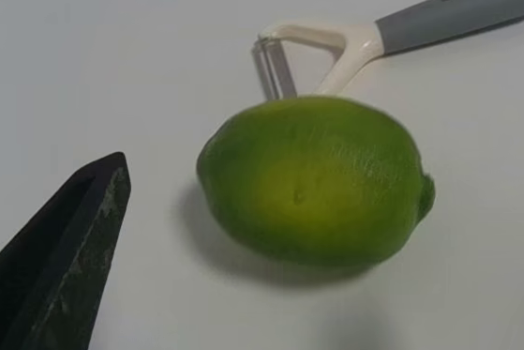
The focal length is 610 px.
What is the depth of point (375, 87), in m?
0.29
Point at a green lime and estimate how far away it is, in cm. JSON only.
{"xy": [317, 185], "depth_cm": 19.3}
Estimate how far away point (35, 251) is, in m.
0.09
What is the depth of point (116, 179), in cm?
11.5
